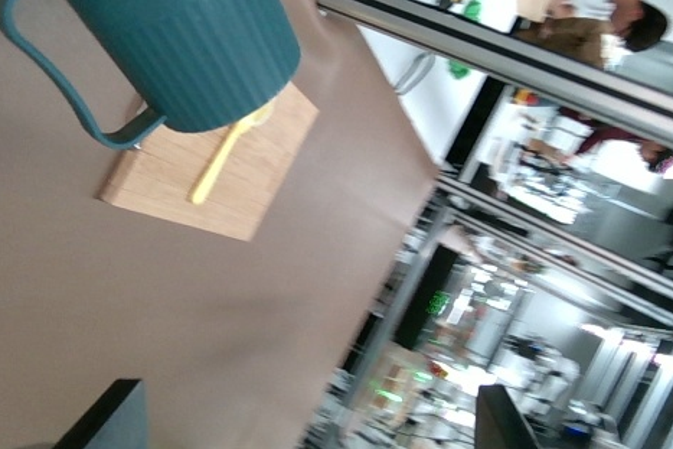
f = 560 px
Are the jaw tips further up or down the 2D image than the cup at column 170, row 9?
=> Down.
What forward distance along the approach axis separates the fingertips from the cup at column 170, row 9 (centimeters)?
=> 5.3 centimeters.
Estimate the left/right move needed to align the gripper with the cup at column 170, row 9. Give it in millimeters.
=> Left 55 millimeters.
